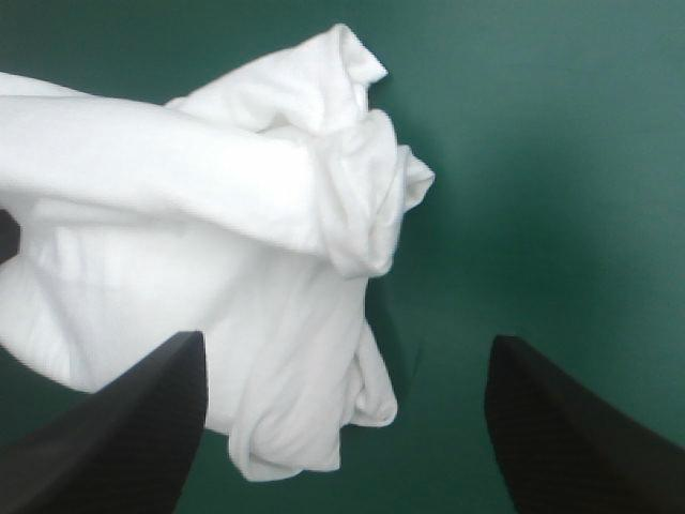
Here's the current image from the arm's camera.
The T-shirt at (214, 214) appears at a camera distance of 6.8 inches.
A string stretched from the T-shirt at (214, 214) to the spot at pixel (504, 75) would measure 4.3 inches.
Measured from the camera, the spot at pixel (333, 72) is 7.0 inches away.
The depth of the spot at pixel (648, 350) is 6.9 inches.
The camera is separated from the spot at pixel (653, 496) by 2.5 inches.
